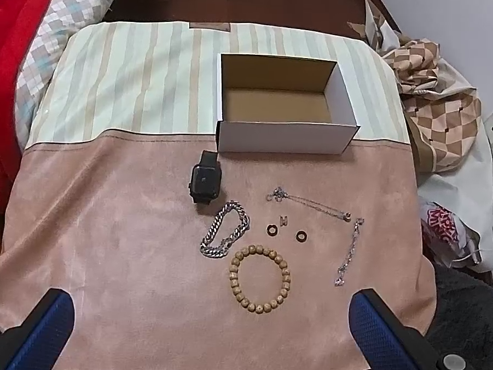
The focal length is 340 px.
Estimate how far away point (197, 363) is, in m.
0.340
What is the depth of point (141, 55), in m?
0.524
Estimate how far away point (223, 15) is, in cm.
125.8
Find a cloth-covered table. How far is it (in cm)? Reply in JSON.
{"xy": [120, 271], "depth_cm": 38.1}
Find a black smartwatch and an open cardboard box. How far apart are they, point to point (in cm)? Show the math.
Black smartwatch: pixel (206, 183), depth ~ 38.3 cm
Open cardboard box: pixel (284, 136), depth ~ 41.3 cm
Gap in the image plane ~ 11.5 cm
Depth gap = 41.3 - 38.3 = 3.0 cm
Distance = sqrt(gap in the image plane**2 + depth gap**2) = sqrt(11.5**2 + 3.0**2) = 11.9 cm
